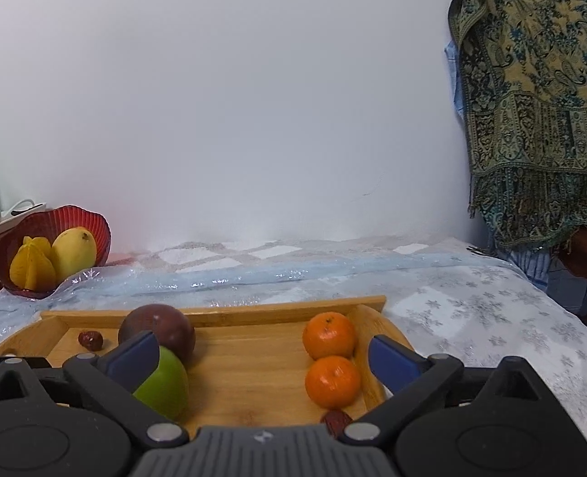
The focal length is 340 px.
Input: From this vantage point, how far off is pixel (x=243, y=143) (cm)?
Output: 62.4 cm from the camera.
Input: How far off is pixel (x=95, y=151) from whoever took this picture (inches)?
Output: 24.1 in, roughly.
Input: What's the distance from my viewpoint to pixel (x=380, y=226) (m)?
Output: About 0.680 m from the camera.
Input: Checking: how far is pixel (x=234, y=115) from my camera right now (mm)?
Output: Around 608 mm.
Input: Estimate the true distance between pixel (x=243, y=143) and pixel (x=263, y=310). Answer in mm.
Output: Approximately 405 mm.
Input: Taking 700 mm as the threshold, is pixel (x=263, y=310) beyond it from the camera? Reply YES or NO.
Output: NO
